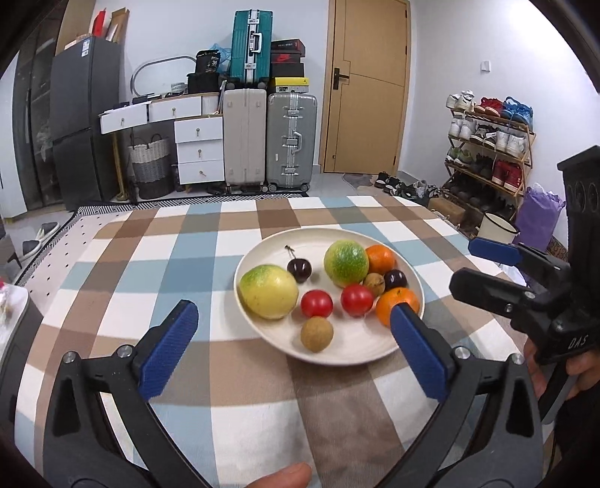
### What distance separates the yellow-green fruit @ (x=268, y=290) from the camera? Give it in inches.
Roughly 7.2 inches

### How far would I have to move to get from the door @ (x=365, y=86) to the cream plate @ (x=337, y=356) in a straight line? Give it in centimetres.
Roughly 233.8 centimetres

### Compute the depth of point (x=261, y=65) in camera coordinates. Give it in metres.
Roughly 1.254 metres

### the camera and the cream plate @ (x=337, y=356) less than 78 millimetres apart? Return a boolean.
False

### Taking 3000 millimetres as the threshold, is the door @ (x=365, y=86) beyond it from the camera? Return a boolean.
False

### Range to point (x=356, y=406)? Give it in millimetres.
Roughly 135 millimetres

